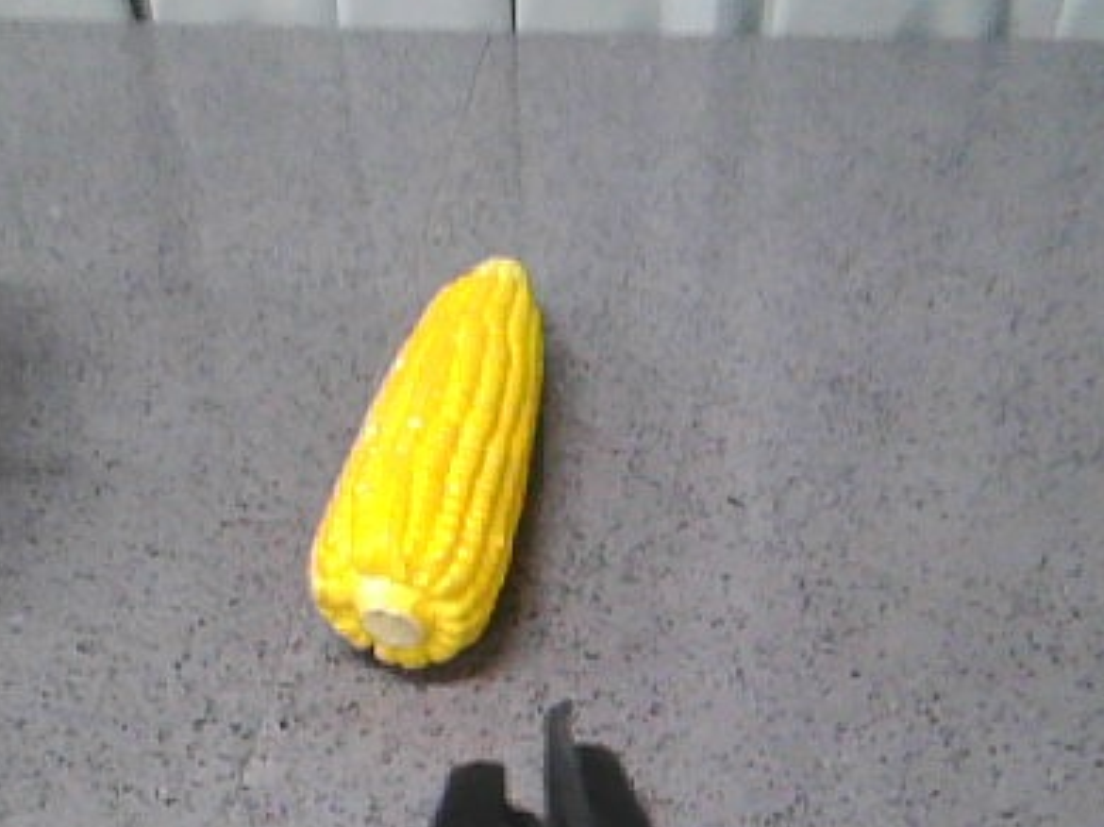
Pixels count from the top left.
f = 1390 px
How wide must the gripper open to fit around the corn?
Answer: Just about 5.0 centimeters.
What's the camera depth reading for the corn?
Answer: The corn sits about 35.6 centimeters away.
